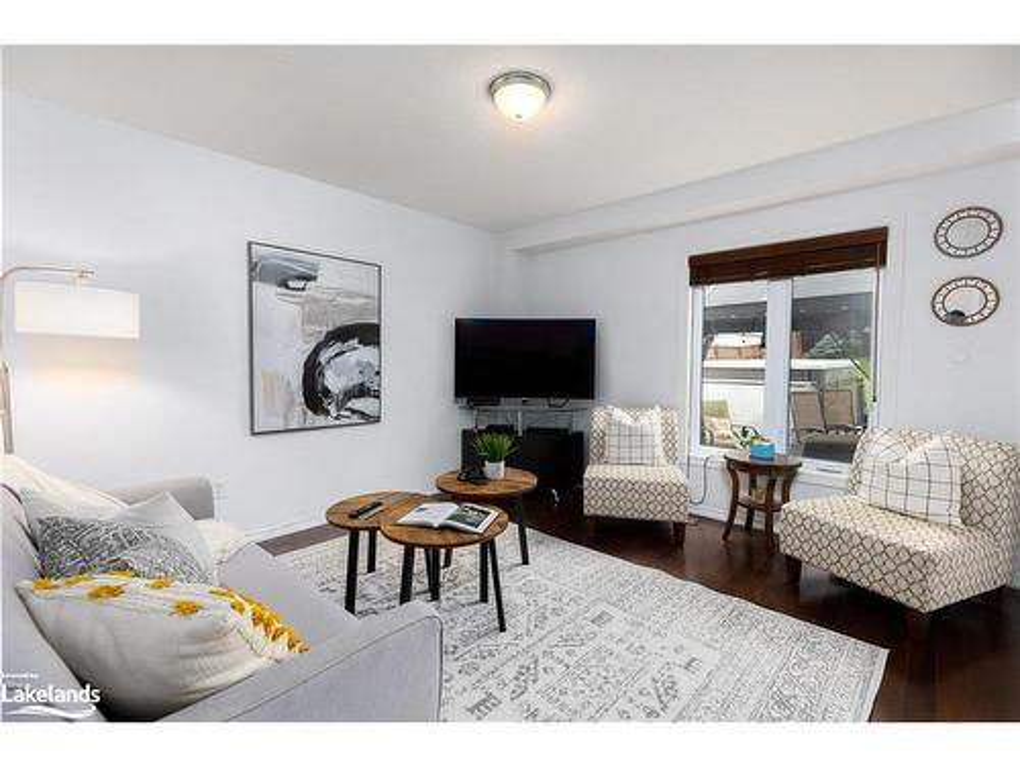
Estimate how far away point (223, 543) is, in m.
1.817
